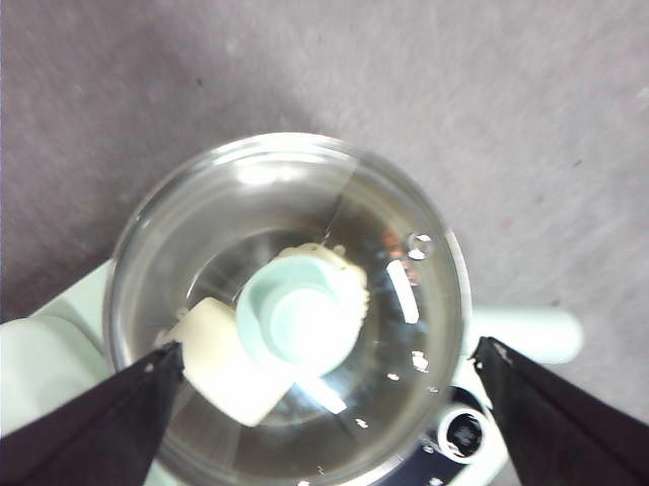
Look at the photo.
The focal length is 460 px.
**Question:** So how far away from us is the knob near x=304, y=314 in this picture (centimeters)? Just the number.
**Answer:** 16.2

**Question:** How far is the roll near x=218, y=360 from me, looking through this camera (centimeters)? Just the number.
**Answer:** 20.9

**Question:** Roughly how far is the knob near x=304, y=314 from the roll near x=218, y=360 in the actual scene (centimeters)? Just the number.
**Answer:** 6.9

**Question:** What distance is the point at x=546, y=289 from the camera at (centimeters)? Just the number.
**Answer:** 38.4

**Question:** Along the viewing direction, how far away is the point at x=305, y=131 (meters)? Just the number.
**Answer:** 0.367

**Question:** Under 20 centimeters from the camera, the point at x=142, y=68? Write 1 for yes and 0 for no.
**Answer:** 0

